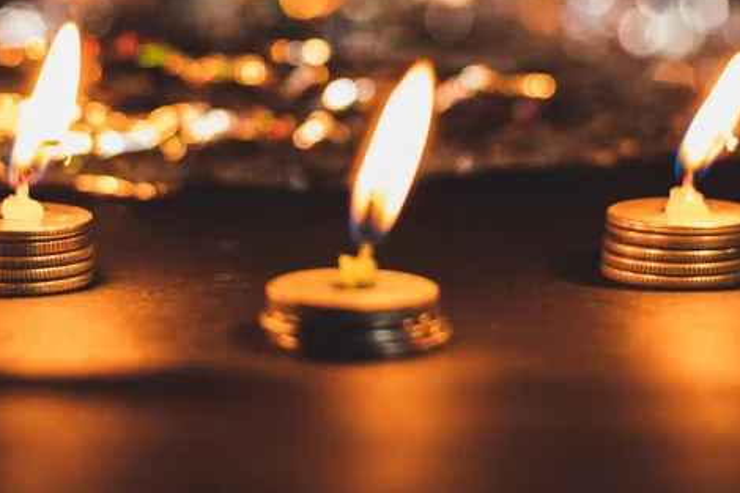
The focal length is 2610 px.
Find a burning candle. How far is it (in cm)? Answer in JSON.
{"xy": [358, 279], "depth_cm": 36.1}
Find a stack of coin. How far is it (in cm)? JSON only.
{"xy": [677, 246], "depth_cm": 40.5}
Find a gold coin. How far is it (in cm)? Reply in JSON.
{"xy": [674, 281], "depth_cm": 40.6}
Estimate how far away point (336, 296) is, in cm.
35.9
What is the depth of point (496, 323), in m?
0.39
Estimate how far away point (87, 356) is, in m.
0.36
